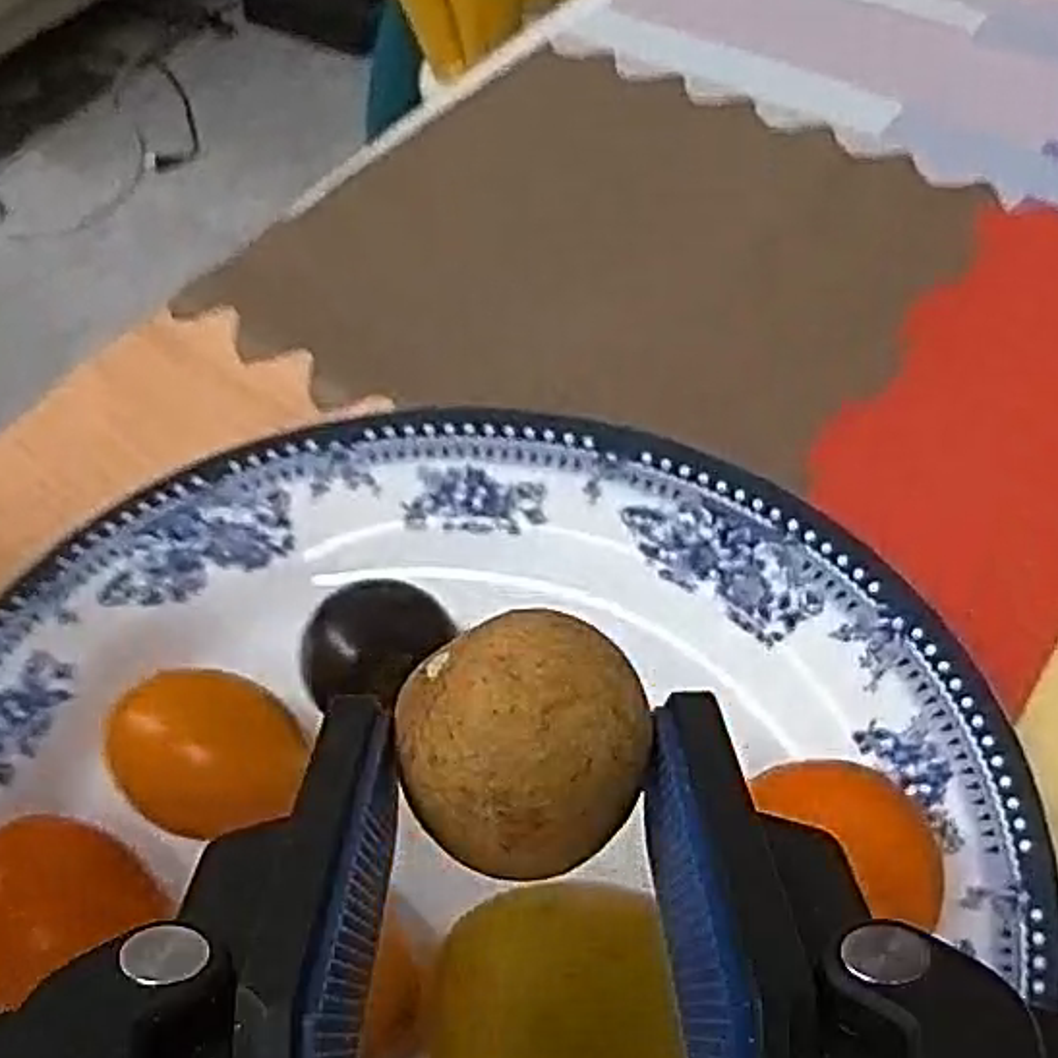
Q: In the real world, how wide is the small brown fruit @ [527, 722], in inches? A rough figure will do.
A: 1 inch
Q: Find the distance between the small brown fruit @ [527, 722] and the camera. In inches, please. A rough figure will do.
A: 4 inches
